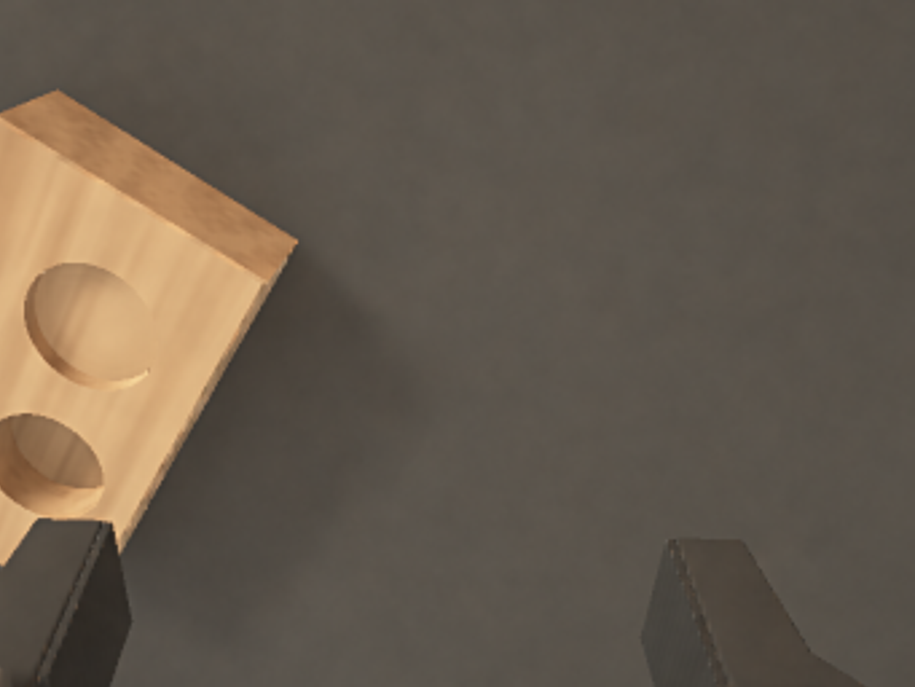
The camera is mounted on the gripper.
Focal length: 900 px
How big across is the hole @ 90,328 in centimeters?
2.0
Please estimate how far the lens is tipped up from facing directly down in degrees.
26
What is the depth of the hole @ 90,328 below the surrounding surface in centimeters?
0.3
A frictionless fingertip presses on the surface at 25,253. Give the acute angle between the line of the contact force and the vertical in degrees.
0
